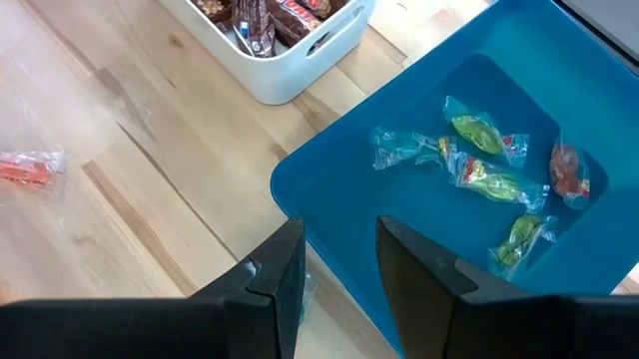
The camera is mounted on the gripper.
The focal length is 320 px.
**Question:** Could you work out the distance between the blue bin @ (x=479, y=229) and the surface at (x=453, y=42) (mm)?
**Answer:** ~148 millimetres

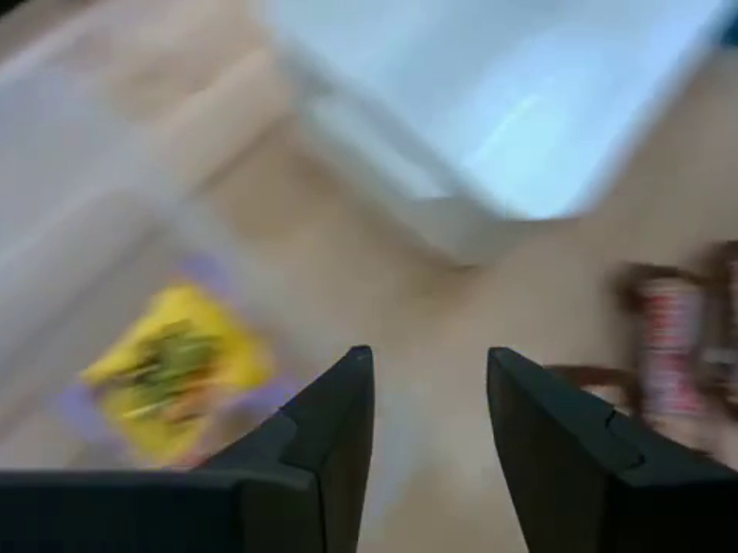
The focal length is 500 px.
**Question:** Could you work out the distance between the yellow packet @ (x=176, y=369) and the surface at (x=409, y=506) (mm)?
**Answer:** ~111 millimetres

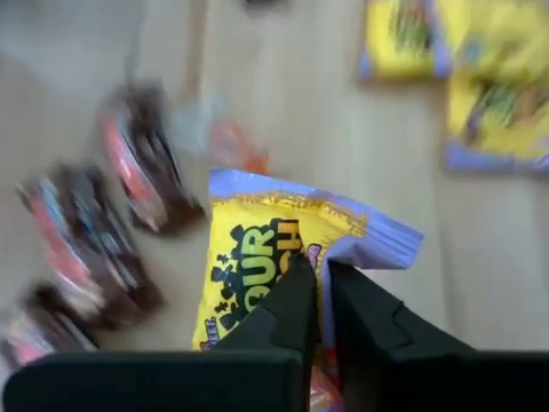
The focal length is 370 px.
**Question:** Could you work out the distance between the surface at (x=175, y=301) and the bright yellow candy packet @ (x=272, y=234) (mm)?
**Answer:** ~100 millimetres

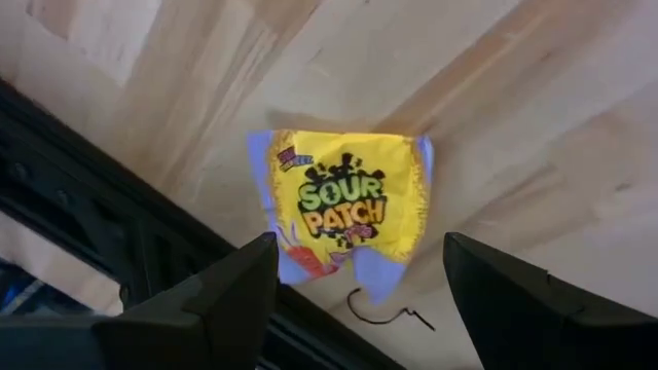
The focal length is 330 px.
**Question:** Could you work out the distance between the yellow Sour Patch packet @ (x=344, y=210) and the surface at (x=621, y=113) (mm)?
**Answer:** ~103 millimetres

